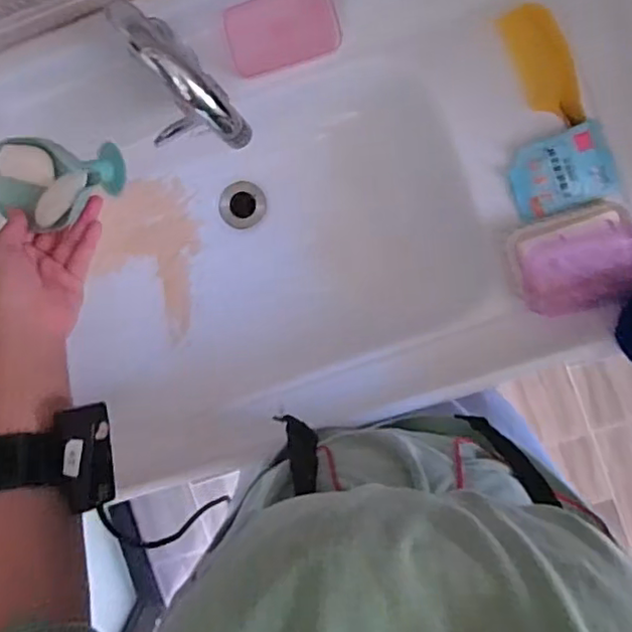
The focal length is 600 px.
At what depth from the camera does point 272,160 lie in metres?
0.730

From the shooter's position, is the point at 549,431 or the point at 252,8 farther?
the point at 549,431

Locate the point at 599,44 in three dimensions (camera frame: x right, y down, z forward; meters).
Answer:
(0.282, -0.273, 0.594)

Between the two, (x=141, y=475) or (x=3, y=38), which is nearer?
(x=3, y=38)

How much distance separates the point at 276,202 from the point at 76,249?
315mm

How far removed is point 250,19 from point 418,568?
50.8 cm

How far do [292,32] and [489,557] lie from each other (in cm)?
50.2

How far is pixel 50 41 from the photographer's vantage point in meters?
0.548

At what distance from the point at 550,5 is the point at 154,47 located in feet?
1.420

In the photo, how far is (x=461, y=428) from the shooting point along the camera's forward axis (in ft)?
1.982

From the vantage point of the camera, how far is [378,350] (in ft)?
2.438

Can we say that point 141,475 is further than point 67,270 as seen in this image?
Yes

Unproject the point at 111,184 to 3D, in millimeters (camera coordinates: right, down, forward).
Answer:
(-184, -118, 514)

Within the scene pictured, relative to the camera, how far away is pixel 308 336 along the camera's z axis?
763 mm

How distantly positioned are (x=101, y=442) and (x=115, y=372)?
29.9cm

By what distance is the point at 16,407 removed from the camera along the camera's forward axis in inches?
16.94

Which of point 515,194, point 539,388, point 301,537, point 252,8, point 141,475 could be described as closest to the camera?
point 301,537

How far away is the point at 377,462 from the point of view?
48.4 cm

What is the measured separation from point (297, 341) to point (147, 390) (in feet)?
0.628

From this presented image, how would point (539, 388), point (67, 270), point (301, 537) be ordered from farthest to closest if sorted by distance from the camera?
1. point (539, 388)
2. point (67, 270)
3. point (301, 537)

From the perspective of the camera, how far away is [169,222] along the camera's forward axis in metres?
0.747

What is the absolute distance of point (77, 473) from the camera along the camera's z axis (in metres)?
0.420

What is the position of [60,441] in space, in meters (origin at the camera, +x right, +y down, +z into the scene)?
(-0.178, 0.085, 0.421)
